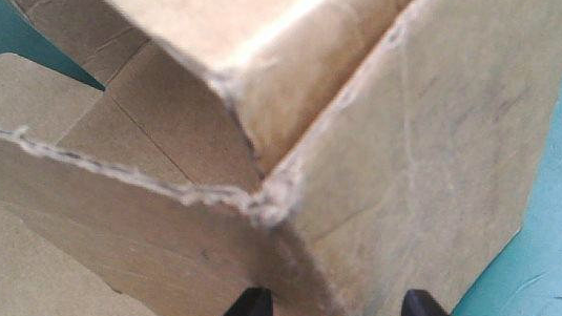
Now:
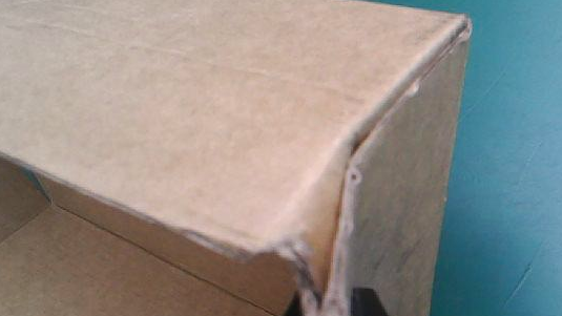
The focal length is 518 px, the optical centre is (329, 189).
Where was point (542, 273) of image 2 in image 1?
out of view
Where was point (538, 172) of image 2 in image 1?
out of view
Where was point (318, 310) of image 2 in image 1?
moved
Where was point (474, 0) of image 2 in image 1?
out of view
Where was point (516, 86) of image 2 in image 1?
out of view
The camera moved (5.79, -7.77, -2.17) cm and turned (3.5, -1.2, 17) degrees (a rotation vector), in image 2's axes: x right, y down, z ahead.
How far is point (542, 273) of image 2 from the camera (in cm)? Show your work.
In image 1: out of view, so can't triangulate
Estimated depth ~ 24.8 cm
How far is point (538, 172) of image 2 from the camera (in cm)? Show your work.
In image 1: out of view, so can't triangulate
Estimated depth ~ 26.2 cm
